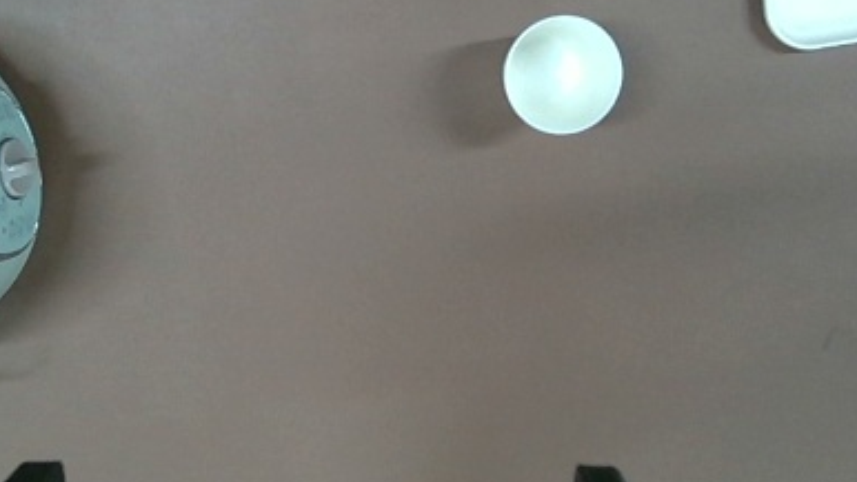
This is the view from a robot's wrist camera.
* **true width of the white cup seen at 567,61 (centimetres):** 8.1
* **distance camera to the white cup seen at 567,61 (centimetres):** 60.5
